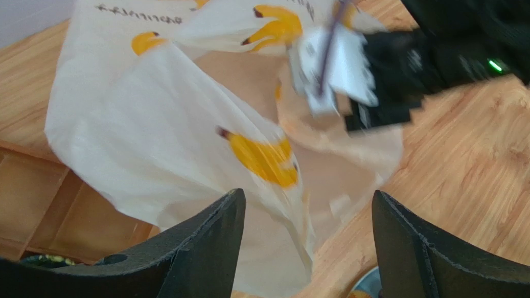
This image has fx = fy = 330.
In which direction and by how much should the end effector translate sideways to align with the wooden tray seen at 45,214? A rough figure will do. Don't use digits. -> Left: twenty-six centimetres.
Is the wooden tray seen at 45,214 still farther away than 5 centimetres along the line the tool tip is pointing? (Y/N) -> Y.
